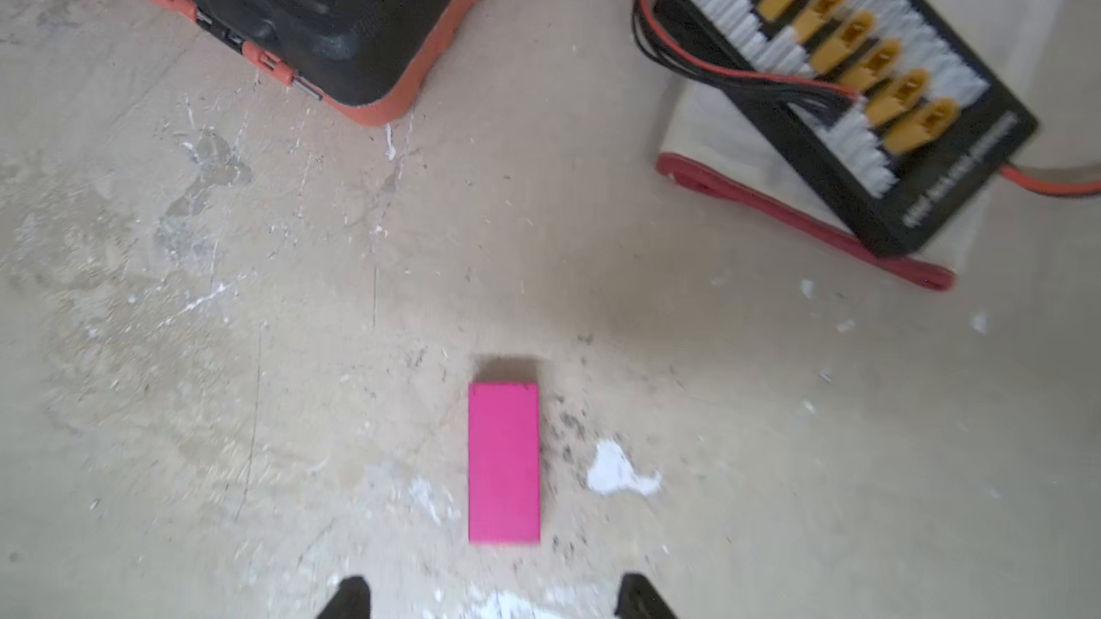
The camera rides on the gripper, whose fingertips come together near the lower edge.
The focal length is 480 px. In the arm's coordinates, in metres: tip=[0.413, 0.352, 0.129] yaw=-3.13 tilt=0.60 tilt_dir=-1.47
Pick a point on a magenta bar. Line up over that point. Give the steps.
Magenta bar: at (504, 463)
Spot straight below the gripper: (502, 501)
Gap right in the picture ~ 0.001 m
Gap up in the picture ~ 0.014 m
Picture right, in the arm's axes = (cos(yaw), sin(yaw)) = (cos(-3.13), sin(-3.13)) = (-1.000, -0.012)
Picture up, in the arm's axes = (-sin(yaw), cos(yaw)) = (0.012, -1.000)
Move = gap right * picture right + gap up * picture up = 0.001 * (-1.000, -0.012) + 0.014 * (0.012, -1.000) = (-0.001, -0.014) m
Goal = tip + move = (0.413, 0.352) + (-0.001, -0.014) = (0.412, 0.338) m
Length of the move = sqrt((-0.001)**2 + (-0.014)**2) = 0.014 m
Already lined up (within 0.02 m)? 0.014 < 0.02, so yes
